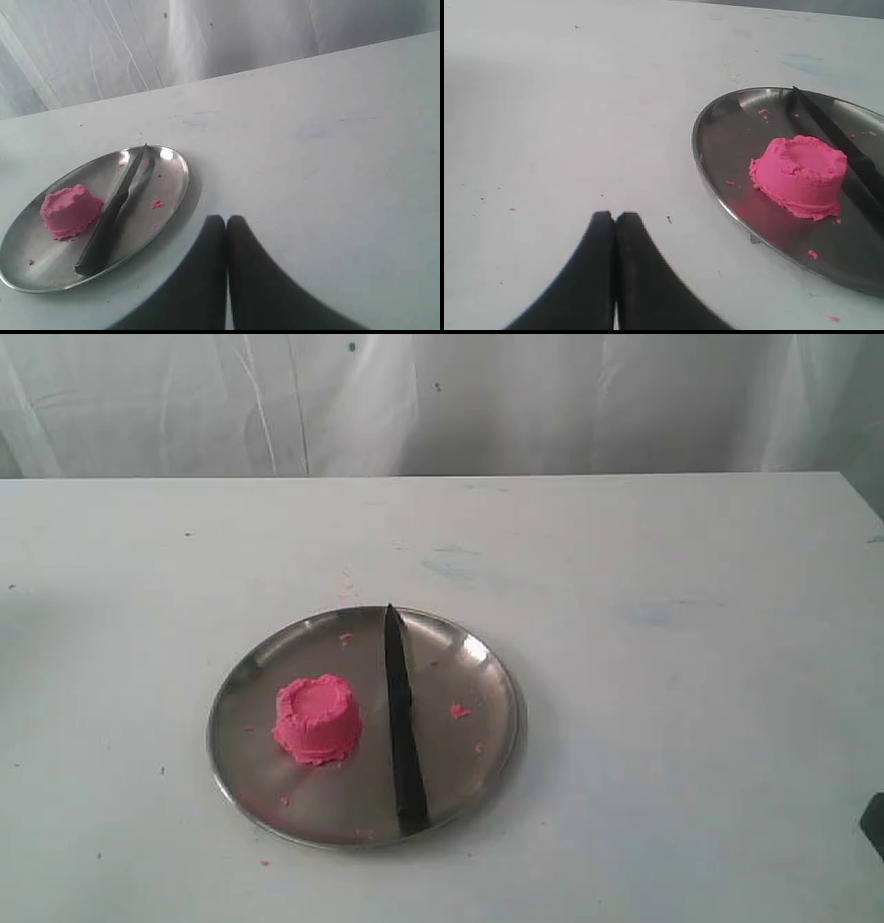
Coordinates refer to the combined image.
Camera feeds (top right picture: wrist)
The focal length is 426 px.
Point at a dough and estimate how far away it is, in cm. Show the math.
Pixel: (799, 175)
Edge pixels: (750, 167), (841, 183)
Size in the image = √((841 - 750)² + (183 - 167)²) = 92 px
Real size ≈ 7.3 cm
Depth = focal length · real size / size in the image = 426 · 7.3 / 92 = 33.8 cm
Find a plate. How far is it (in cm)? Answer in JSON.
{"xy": [716, 173], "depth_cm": 36.9}
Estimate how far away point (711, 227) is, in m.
0.320
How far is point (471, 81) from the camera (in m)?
0.447
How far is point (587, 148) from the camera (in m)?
0.378
